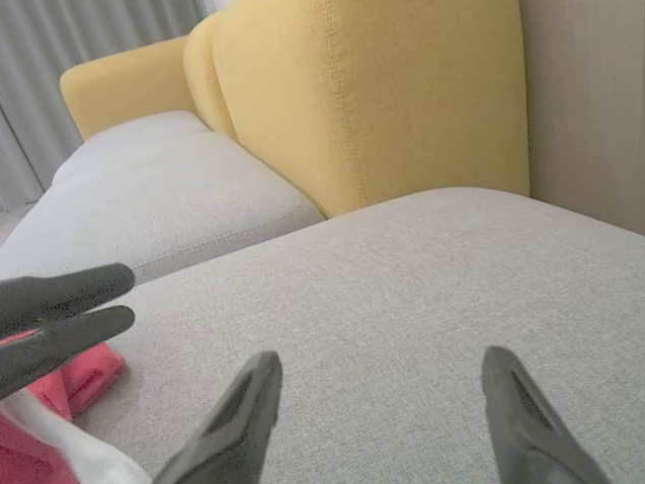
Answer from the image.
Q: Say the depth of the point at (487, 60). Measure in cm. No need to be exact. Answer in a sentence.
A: The estimated depth of the point at (487, 60) from the camera is 71 cm.
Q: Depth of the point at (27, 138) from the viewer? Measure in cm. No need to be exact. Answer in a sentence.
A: The z-distance from the camera to the point at (27, 138) is 351 cm.
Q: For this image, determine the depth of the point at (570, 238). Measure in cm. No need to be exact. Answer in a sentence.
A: The depth of the point at (570, 238) is 40 cm.
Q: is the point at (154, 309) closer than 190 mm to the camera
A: Nope
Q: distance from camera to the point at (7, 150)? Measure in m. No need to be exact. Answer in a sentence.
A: The point at (7, 150) sits 3.49 m from the camera.
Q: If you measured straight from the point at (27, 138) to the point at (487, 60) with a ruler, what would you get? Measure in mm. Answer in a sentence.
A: The Euclidean distance from the point at (27, 138) to the point at (487, 60) measures 3515 mm.
